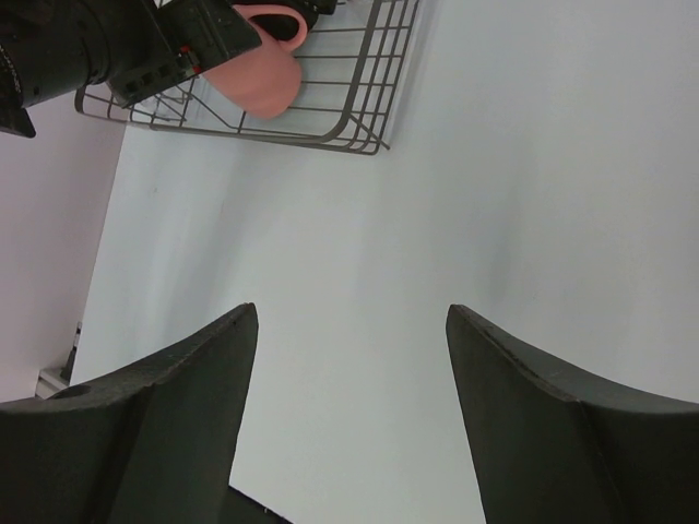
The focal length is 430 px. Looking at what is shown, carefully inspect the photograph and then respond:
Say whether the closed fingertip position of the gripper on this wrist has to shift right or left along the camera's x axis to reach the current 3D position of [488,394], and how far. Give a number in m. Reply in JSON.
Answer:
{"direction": "right", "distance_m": 0.034}

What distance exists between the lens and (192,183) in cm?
57.3

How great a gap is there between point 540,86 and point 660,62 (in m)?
0.087

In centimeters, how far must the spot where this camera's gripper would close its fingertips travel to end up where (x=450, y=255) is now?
26.2

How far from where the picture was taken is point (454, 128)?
1.328 feet

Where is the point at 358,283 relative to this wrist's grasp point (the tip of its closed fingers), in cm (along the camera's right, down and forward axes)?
(0.6, 0.2, 28.7)

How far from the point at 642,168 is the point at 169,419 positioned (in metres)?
0.373

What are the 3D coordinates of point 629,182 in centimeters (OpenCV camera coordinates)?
(21.6, -6.4, 33.1)

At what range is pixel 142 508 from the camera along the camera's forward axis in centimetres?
7.6

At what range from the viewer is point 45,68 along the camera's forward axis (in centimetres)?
24.9

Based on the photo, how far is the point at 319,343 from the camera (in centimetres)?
45.3

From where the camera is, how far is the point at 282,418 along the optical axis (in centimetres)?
46.6

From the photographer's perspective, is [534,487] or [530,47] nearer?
[534,487]

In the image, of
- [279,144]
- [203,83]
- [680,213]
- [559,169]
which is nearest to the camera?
[680,213]

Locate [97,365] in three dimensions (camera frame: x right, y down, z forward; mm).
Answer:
(-386, 152, 637)

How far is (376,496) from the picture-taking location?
15.93 inches

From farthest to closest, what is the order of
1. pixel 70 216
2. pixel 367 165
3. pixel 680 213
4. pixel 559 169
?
pixel 70 216
pixel 367 165
pixel 559 169
pixel 680 213

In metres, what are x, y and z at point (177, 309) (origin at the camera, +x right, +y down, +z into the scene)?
(-0.234, 0.060, 0.563)

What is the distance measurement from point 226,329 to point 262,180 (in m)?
0.421

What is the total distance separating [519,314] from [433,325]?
0.077 metres

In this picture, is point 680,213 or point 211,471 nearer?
point 211,471

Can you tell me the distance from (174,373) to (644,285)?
0.347 meters

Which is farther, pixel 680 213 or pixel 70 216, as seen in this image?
pixel 70 216

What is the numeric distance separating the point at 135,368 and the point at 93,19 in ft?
0.944

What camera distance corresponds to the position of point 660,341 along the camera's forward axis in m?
0.312

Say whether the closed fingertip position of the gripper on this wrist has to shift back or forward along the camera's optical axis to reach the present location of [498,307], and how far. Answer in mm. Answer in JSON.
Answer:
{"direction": "forward", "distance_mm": 220}

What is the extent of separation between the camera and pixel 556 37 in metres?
0.369
